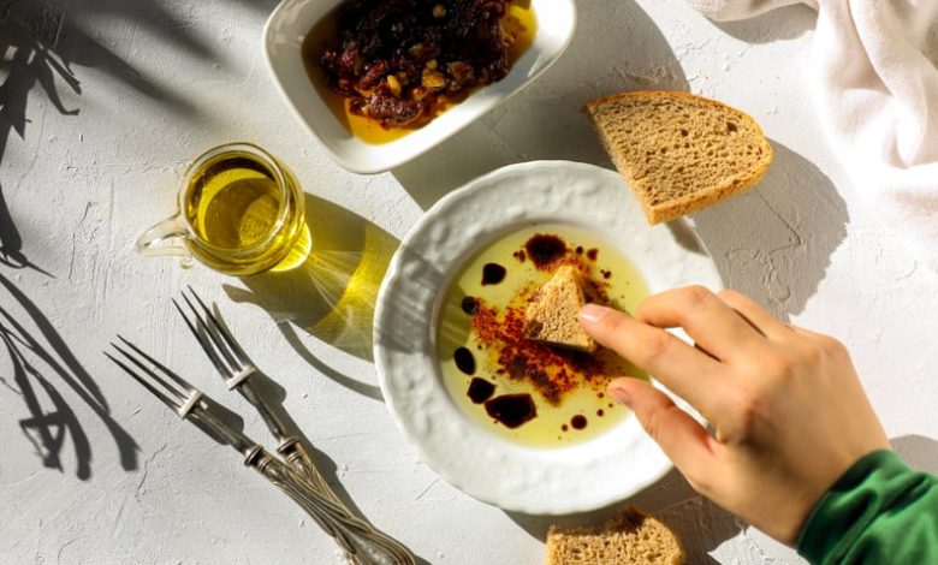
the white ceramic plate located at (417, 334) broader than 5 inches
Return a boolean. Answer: true
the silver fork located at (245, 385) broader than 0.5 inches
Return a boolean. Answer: true
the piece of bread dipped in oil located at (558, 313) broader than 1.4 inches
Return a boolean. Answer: true
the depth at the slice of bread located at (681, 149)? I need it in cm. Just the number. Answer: 81.5
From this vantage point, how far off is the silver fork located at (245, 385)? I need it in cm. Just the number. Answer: 83.1
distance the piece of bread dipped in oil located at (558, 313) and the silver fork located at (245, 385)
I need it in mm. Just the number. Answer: 206
